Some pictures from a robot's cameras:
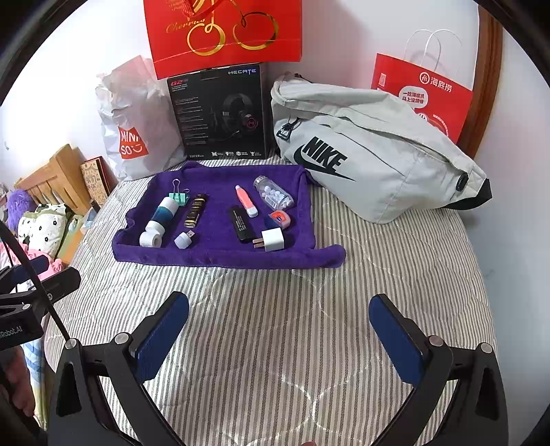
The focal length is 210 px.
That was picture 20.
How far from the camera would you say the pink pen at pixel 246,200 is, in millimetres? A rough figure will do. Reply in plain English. The z-distance from the camera to the pink pen at pixel 246,200 is 364 millimeters.
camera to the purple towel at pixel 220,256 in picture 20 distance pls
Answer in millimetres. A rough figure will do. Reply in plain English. Looking through the camera, the purple towel at pixel 220,256 in picture 20 is about 274 millimeters away.
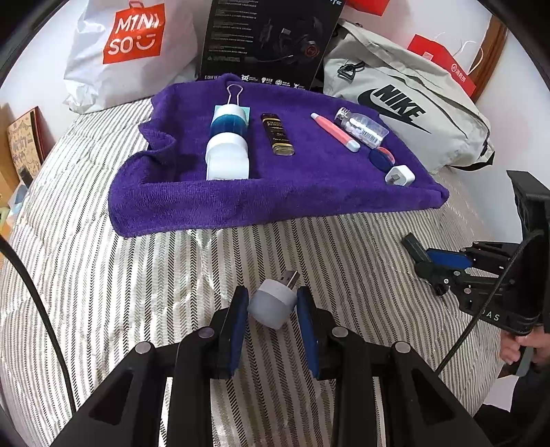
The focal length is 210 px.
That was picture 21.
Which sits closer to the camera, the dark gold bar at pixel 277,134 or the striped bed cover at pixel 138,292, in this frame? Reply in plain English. Of the dark gold bar at pixel 277,134 and the striped bed cover at pixel 138,292, the one in front from the camera's view is the striped bed cover.
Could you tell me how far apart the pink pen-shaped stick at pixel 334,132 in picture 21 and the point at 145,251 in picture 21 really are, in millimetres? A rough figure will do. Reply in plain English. The pink pen-shaped stick at pixel 334,132 in picture 21 and the point at 145,251 in picture 21 are 258 millimeters apart.
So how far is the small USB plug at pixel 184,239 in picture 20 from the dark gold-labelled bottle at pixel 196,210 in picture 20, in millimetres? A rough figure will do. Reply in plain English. The Euclidean distance from the small USB plug at pixel 184,239 in picture 20 to the dark gold-labelled bottle at pixel 196,210 in picture 20 measures 73 millimeters.
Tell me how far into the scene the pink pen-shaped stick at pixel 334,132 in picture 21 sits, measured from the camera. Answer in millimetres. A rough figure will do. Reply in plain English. In camera coordinates, the pink pen-shaped stick at pixel 334,132 in picture 21 has a depth of 248 millimeters.
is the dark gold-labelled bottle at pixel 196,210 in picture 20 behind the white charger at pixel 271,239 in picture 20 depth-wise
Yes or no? yes
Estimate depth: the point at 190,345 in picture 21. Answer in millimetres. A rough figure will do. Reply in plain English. The point at 190,345 in picture 21 has a depth from the camera of 67 millimeters.
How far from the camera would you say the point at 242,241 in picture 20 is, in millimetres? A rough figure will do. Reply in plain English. The distance from the camera to the point at 242,241 in picture 20 is 322 millimeters.
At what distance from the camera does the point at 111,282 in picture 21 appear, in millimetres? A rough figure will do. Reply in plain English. The camera depth at the point at 111,282 in picture 21 is 110 millimeters.
